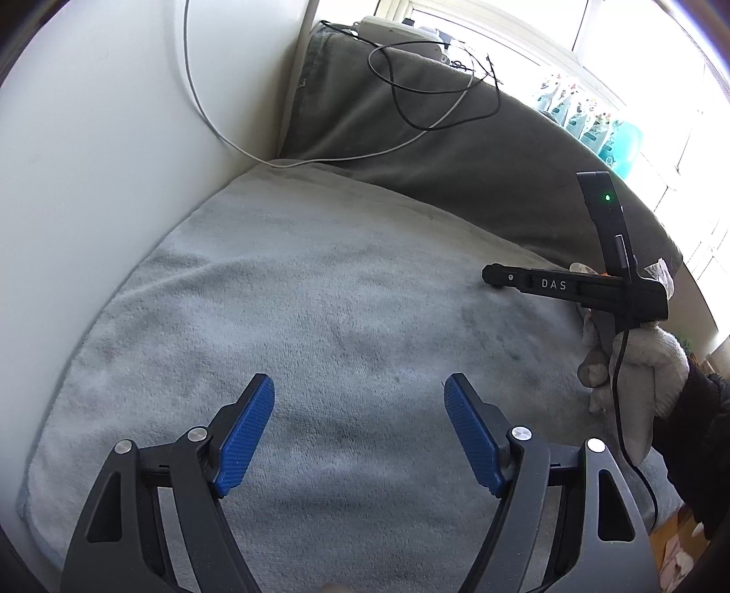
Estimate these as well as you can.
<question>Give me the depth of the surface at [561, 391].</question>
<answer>19.3 cm.</answer>
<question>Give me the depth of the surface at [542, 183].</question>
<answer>31.9 cm.</answer>
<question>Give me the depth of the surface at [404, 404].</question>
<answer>15.4 cm.</answer>
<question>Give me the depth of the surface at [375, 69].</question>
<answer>25.6 cm.</answer>
